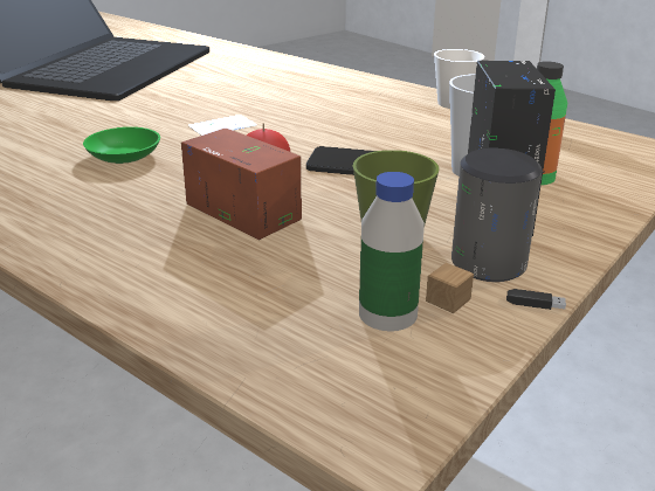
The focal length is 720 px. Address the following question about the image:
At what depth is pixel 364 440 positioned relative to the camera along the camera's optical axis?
1.651 feet

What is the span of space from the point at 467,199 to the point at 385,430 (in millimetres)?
238

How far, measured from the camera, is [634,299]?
1.923 metres

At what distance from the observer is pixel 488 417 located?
531mm

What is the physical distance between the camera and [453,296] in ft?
2.046

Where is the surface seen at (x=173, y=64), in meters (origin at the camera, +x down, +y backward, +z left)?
(-0.322, -1.269, 0.274)

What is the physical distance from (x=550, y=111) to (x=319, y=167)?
1.012 feet

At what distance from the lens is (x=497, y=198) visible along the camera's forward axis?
0.630m

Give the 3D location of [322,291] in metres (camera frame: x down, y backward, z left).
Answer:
(0.042, -0.663, 0.005)

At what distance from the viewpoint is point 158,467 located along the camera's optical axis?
142.4 centimetres

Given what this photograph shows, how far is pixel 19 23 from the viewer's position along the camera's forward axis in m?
1.246

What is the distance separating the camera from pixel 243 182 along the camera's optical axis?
0.726m

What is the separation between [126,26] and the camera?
157.7cm

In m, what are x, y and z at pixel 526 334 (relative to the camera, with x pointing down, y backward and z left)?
(0.075, -0.607, -0.169)

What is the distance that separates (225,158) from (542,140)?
1.053 feet

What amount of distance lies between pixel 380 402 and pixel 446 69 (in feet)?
2.226

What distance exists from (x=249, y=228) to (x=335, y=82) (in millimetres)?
555
